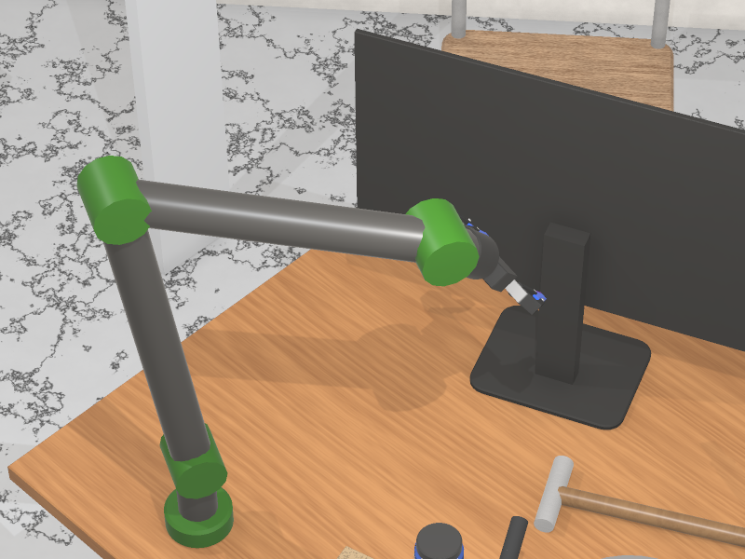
**Question:** is the camera less than 1.5 m away from the spot at pixel (x=594, y=374)
**Answer:** No.

**Question:** Not the pixel distance, the real one: how far is the monitor at pixel (x=562, y=213) from the spot at pixel (x=224, y=509)?
**Answer:** approx 0.58 m

**Question:** distance from camera to the hammer at pixel (x=623, y=510)?
**Answer:** Close to 3.00 m.

**Question:** Calculate the distance from the hammer at pixel (x=623, y=510) to the spot at pixel (x=394, y=10).
**Answer:** The distance is about 2.38 m.

**Question:** Which of the spot at pixel (x=191, y=327) or the monitor at pixel (x=562, y=213) is the shorter distance from the camera?
**Answer:** Closer: the monitor at pixel (x=562, y=213)

**Question:** How much deeper does the spot at pixel (x=394, y=10) sit in the image than the spot at pixel (x=456, y=144)?
**Answer:** The gap is 2.21 m.

**Question:** Estimate the camera's range to the spot at pixel (x=224, y=509).
**Answer:** The depth is 2.99 m.

